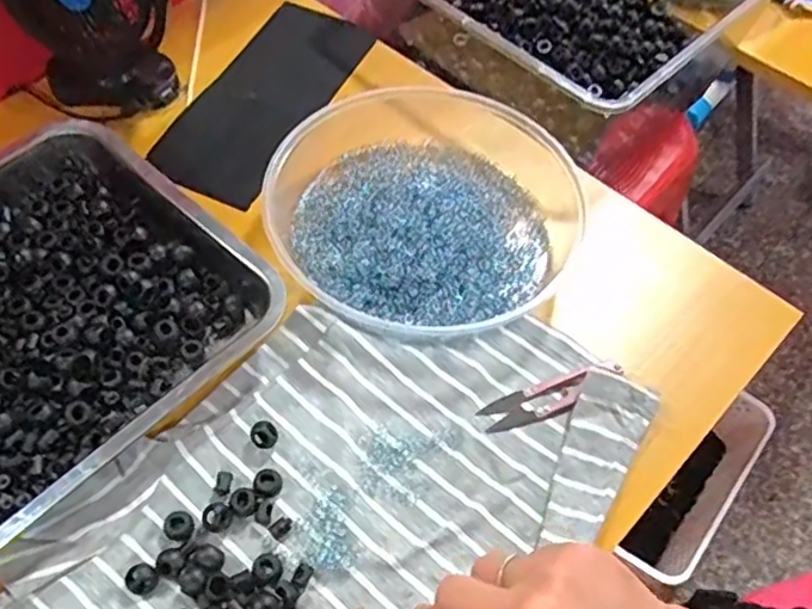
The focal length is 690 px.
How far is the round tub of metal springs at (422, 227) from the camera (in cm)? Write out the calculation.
Endpoints: (262, 213), (585, 213)
Actual size ≈ 23.9 cm
Size in pixels = 585 − 262 = 323 px
Depth = focal length × actual size ÷ size in pixels = 690 × 23.9 ÷ 323 = 51.1 cm
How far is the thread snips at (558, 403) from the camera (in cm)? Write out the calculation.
Endpoints: (477, 417), (618, 365)
Actual size ≈ 9.9 cm
Size in pixels = √((618 − 477)² + (417 − 365)²) = 150 px
Depth = focal length × actual size ÷ size in pixels = 690 × 9.9 ÷ 150 = 45.5 cm
